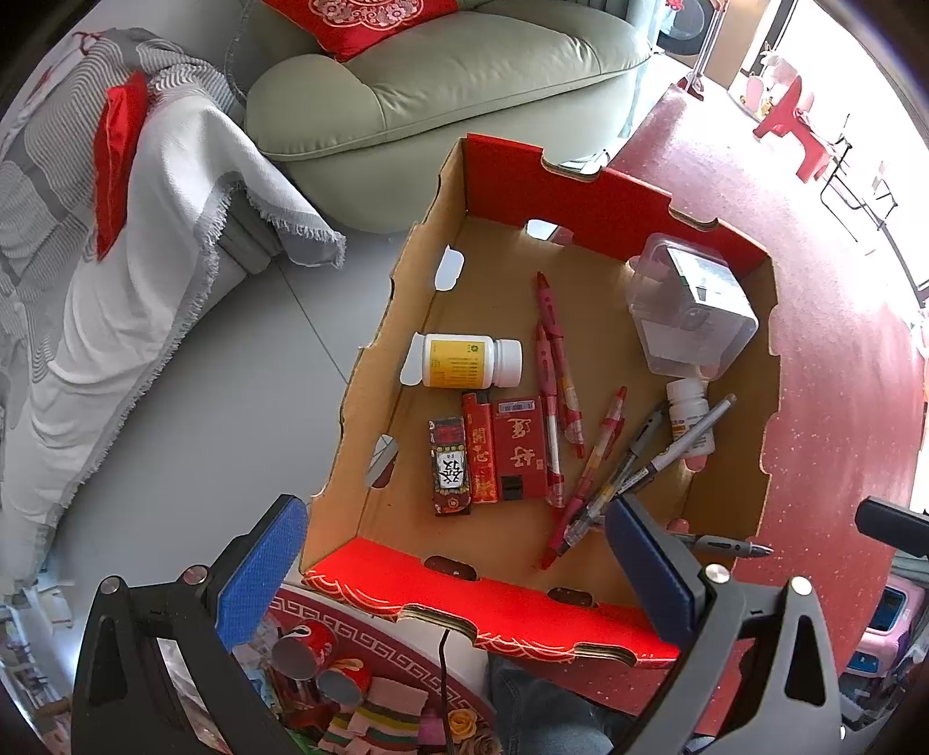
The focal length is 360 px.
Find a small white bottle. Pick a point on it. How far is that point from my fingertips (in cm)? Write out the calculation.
Where the fingertips would meet: pixel (455, 489), depth ≈ 13.1 cm
Small white bottle: pixel (475, 363), depth ≈ 21.3 cm
Ahead = object depth − fingertip depth = 21.3 − 13.1 = 8.2 cm
Right of the fingertips ≈ 1.2 cm
Down from the fingertips ≈ -5.4 cm
Total distance = √(ahead² + right² + down²) = √(8.2² + 1.2² + (-5.4)²) = 9.9 cm
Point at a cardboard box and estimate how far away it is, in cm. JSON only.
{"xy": [372, 541], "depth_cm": 23.1}
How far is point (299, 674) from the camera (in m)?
0.32
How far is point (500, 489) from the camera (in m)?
0.22
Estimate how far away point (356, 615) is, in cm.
40.4
